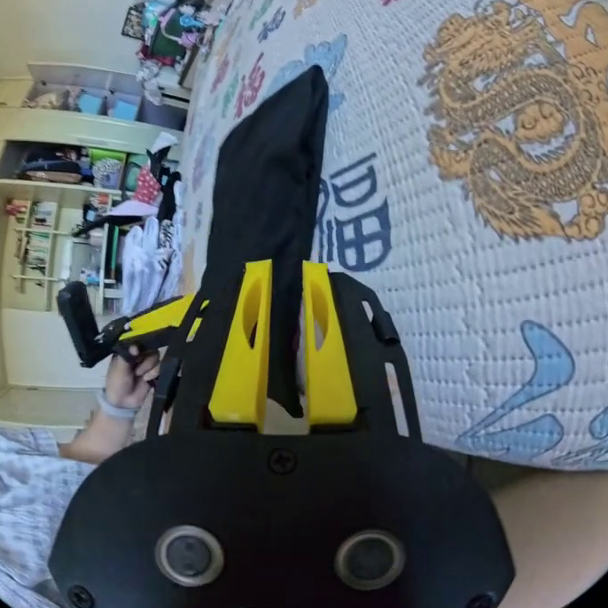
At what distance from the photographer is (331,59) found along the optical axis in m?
0.170

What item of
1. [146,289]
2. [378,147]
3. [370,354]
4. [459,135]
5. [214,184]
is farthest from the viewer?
[146,289]

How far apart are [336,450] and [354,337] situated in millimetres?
40

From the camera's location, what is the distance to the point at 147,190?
114.9cm

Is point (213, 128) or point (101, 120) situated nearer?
point (213, 128)

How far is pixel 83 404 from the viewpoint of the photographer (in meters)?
1.759

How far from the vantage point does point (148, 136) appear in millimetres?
1864

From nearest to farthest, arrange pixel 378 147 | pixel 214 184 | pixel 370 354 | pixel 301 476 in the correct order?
pixel 301 476 → pixel 370 354 → pixel 378 147 → pixel 214 184

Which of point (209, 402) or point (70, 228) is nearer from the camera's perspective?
point (209, 402)

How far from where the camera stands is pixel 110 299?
1983 mm

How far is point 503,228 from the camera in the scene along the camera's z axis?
0.096m

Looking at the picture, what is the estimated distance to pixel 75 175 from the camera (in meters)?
1.544

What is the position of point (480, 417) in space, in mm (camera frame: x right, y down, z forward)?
(97, 66, 111)

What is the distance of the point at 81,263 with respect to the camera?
195.6cm

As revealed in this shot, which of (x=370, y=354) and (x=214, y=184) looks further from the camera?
(x=214, y=184)

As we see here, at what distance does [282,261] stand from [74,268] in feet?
9.640

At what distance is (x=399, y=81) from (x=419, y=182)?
0.083m

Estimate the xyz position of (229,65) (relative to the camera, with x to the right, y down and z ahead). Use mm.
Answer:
(-181, -587, 415)

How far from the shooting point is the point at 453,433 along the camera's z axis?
12.9 cm

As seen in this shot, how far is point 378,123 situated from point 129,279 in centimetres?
75.2

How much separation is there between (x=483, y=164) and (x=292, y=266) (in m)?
0.175

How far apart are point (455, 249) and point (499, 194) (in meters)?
0.038

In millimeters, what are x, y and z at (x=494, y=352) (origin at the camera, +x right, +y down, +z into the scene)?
(94, 27, 103)
